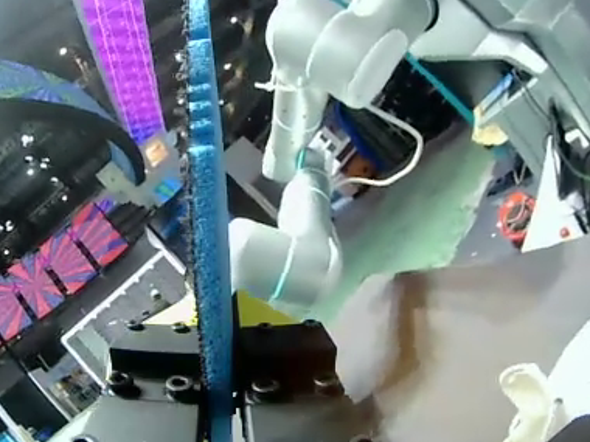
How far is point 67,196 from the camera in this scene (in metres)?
5.687

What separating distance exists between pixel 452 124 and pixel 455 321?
4497mm

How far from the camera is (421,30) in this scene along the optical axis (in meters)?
0.475

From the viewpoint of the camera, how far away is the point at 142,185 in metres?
6.201

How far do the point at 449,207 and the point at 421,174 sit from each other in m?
1.447

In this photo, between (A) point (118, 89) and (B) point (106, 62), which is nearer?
(B) point (106, 62)

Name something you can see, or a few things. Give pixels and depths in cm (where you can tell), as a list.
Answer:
- sneaker (558, 399)
- insole (205, 267): 7.1 cm

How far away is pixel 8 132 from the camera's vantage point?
3.503 metres

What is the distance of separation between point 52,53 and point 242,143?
4.320 m

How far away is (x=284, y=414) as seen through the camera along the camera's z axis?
0.064 meters

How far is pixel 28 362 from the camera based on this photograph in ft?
14.849

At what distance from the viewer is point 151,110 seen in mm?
5670

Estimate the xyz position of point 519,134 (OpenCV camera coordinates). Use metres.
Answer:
(0.863, -0.278, 0.998)

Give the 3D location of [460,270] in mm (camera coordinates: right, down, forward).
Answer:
(340, 110, 610)

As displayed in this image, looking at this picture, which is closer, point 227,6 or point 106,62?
point 106,62

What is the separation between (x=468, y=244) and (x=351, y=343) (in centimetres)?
157.4

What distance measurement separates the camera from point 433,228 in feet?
8.579
